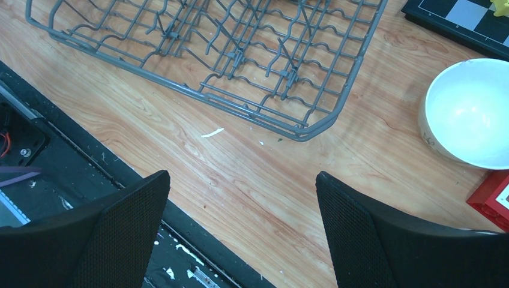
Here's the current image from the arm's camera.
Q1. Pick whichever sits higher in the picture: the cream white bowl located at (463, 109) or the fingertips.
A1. the cream white bowl located at (463, 109)

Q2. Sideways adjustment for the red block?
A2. 25.5 cm right

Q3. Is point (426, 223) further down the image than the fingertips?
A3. yep

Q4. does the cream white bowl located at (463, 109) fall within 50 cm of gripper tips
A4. yep

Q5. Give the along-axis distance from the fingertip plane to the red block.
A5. 4.7 cm

